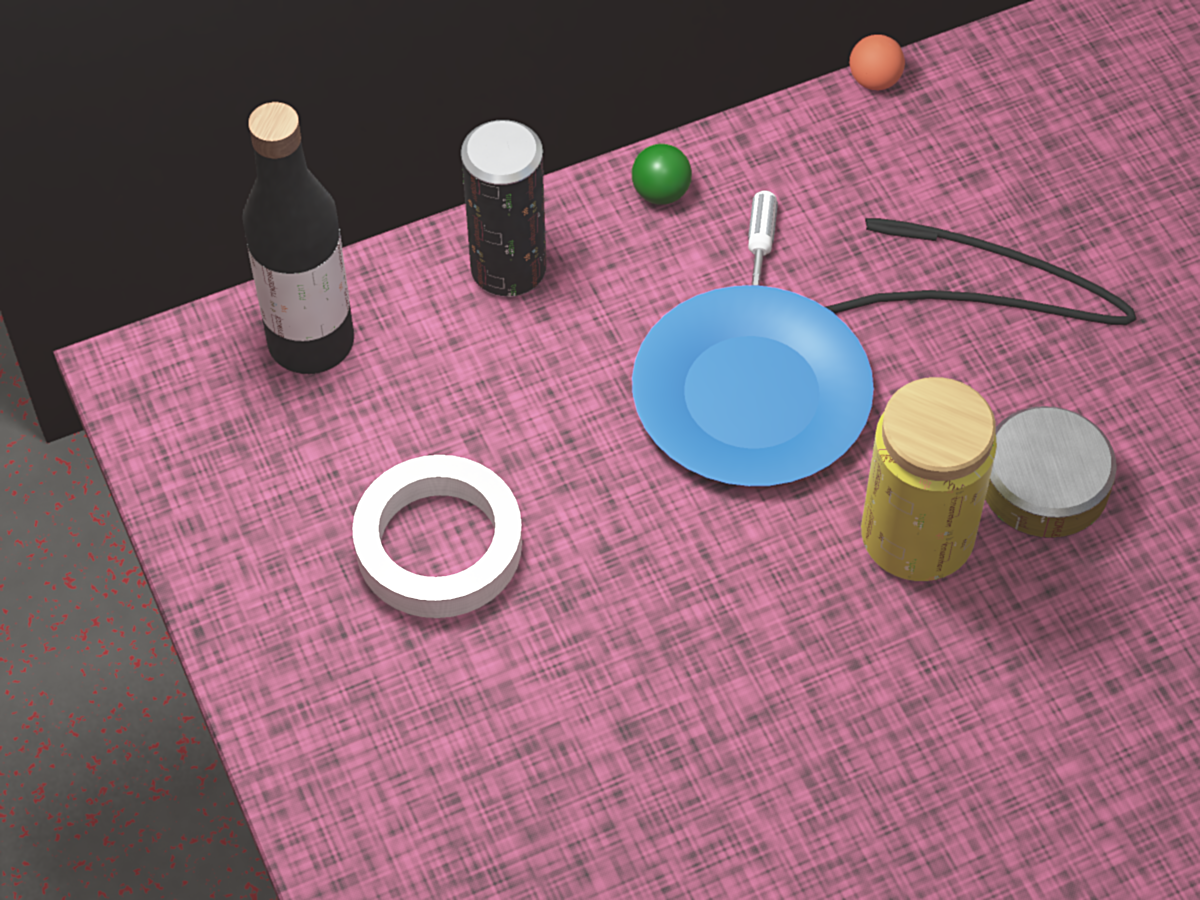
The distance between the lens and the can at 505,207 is 1.70 m.
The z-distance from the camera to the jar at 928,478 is 1.56 m.
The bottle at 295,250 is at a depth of 1.64 m.
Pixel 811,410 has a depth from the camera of 1.73 m.
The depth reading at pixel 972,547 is 1.66 m.
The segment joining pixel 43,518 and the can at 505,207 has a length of 0.87 m.
